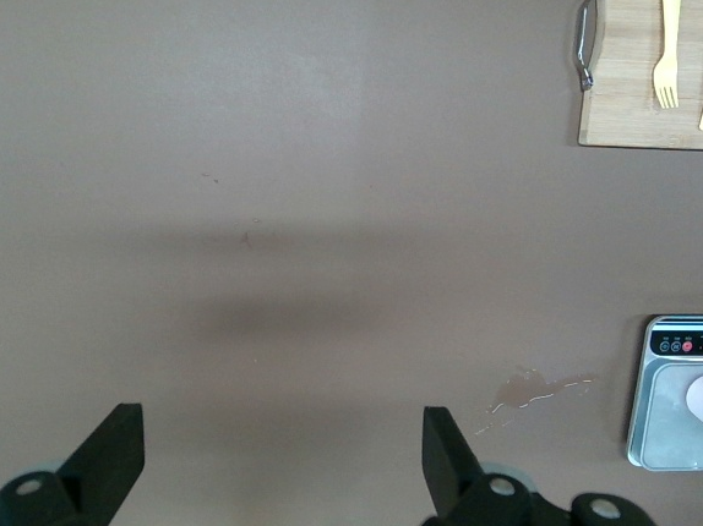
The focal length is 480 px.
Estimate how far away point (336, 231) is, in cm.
54.1
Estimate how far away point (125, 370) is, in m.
0.556
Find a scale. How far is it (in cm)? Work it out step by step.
Pixel: (666, 433)
Edge pixels: (665, 316), (665, 470)
Span in the image = 470 - 316 = 154 px
True span: about 19.7 cm
Depth = focal length * true span / span in the image = 480 * 19.7 / 154 = 61.4 cm
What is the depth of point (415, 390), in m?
0.584
